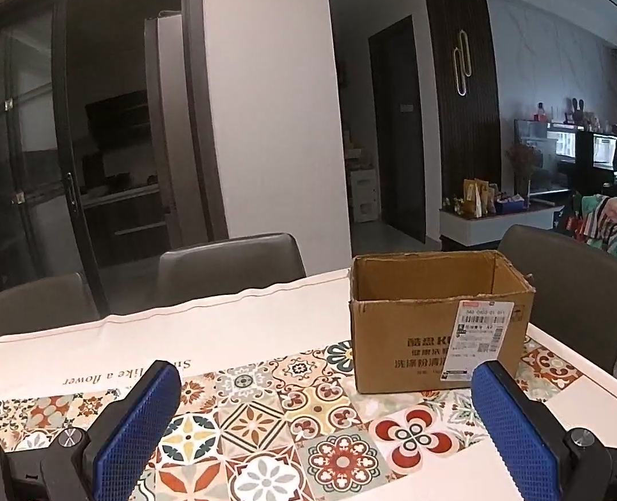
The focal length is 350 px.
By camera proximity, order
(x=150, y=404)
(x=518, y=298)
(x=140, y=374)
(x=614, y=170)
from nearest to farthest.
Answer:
(x=150, y=404)
(x=518, y=298)
(x=140, y=374)
(x=614, y=170)

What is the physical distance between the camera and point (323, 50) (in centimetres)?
146.5

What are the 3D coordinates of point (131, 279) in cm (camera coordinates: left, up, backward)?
(169.0, -26.4, -305.7)

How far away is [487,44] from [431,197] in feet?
4.945

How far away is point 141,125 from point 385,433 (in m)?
3.682

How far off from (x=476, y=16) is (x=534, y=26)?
82.8 centimetres

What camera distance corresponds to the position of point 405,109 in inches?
120.12

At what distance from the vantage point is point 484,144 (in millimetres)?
2653

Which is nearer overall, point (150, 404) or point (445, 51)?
point (150, 404)

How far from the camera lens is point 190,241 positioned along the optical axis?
69.02 inches

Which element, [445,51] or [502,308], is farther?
[445,51]

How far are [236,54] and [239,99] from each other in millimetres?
217

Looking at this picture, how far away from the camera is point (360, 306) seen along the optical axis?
1.335ft

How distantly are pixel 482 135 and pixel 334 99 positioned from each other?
5.726ft

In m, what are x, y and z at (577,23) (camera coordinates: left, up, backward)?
(-2.782, 2.464, -2.298)

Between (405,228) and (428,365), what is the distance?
319.5 centimetres

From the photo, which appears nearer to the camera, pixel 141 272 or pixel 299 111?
pixel 299 111

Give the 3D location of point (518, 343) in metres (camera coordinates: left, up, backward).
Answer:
(-0.277, -0.122, -0.395)

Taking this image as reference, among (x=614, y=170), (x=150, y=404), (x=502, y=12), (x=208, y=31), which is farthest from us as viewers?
(x=614, y=170)

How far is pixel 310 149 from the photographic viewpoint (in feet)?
5.235

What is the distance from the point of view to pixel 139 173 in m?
3.349

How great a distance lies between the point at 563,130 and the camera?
2732 millimetres

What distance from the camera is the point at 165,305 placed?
822mm
